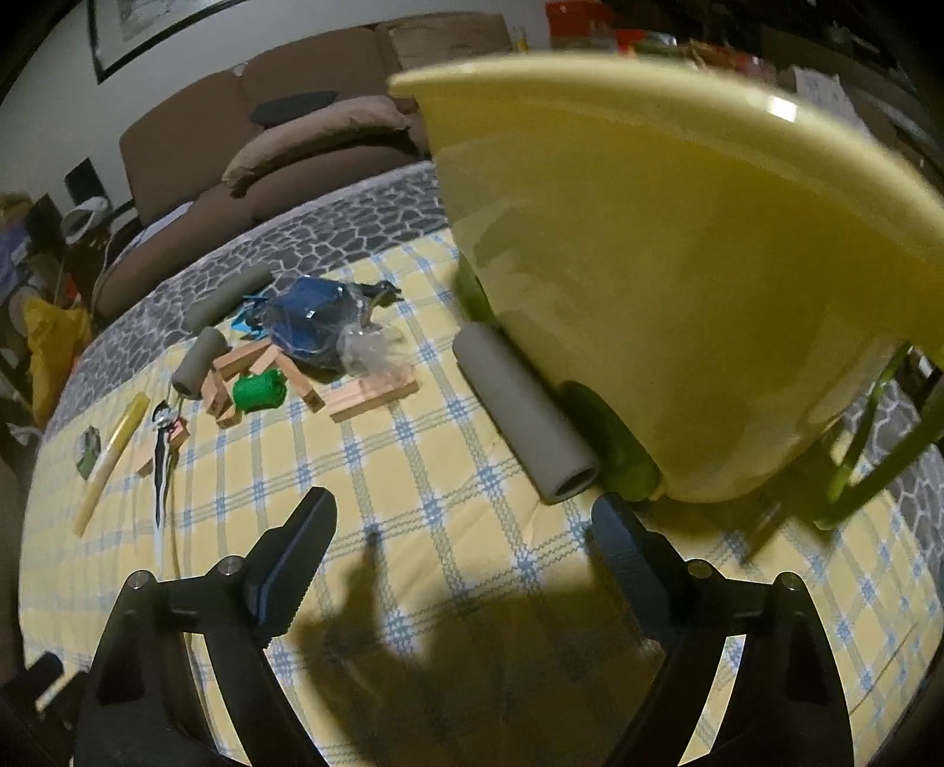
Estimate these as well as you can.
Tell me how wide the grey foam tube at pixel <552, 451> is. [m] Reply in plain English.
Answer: I'd say 0.027 metres.
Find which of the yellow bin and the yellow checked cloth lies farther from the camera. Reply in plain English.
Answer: The yellow checked cloth is the farther one.
